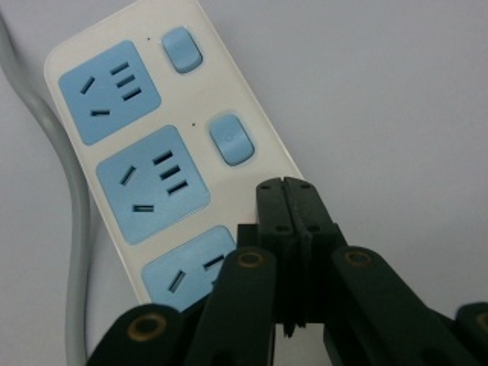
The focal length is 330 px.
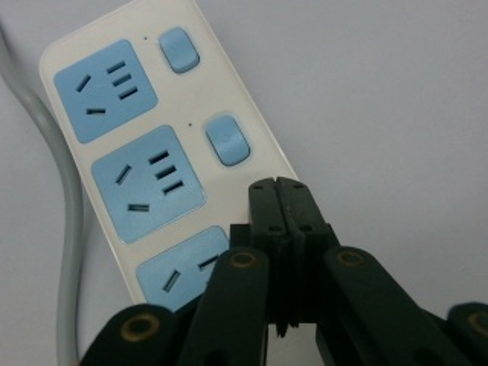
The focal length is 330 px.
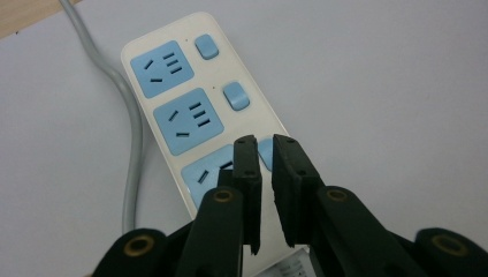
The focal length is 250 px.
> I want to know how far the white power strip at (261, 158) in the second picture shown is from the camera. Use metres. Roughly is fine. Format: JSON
{"value_m": 0.12}
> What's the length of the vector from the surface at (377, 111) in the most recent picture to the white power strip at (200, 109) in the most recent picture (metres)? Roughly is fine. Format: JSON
{"value_m": 0.13}
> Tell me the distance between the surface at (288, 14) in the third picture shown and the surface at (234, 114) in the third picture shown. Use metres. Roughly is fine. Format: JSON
{"value_m": 0.12}
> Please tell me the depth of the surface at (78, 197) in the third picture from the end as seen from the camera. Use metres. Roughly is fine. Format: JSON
{"value_m": 0.14}
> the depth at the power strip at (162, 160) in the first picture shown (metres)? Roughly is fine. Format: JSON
{"value_m": 0.12}
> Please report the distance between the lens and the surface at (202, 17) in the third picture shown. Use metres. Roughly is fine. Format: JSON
{"value_m": 0.18}
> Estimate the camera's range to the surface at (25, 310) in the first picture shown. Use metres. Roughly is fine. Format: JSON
{"value_m": 0.15}
